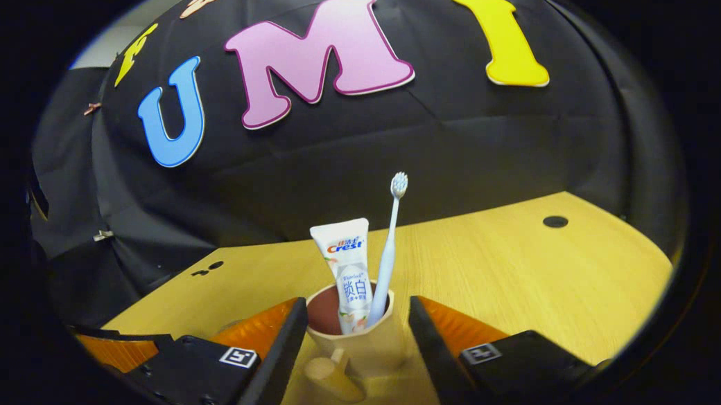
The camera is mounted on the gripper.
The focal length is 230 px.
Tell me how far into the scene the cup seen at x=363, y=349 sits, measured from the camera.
11.8 cm
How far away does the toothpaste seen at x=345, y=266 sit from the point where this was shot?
16.5 cm
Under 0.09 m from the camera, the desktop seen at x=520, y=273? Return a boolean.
False
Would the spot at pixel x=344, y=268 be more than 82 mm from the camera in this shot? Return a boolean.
True
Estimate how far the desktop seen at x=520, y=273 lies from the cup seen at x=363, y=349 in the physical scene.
22.5 cm
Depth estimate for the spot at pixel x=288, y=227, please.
55.0 cm
